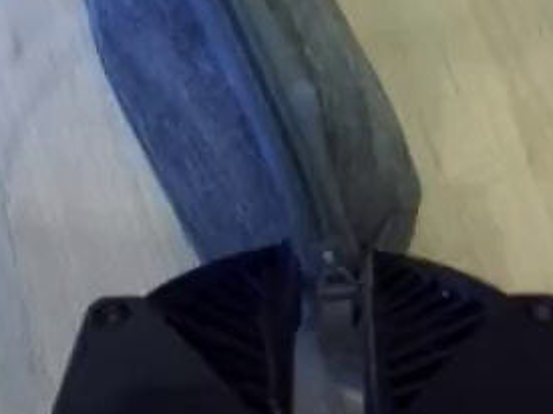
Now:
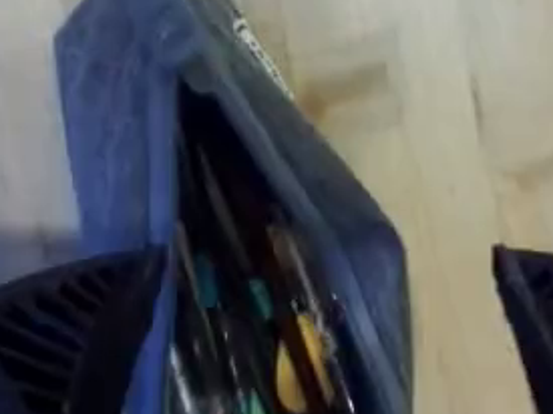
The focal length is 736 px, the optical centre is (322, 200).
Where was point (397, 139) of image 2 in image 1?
out of view
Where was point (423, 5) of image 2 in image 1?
out of view
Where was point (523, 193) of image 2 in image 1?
out of view
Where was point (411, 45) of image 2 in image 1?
out of view
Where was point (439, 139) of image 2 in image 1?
out of view
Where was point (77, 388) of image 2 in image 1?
on the gripper
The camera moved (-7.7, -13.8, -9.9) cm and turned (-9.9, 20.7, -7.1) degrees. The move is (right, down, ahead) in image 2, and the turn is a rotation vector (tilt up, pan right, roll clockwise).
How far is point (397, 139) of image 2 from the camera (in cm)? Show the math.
In image 1: out of view, so can't triangulate
Depth by eye ≈ 35.4 cm
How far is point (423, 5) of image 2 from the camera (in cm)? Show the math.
In image 1: out of view, so can't triangulate
Depth by eye ≈ 35.4 cm
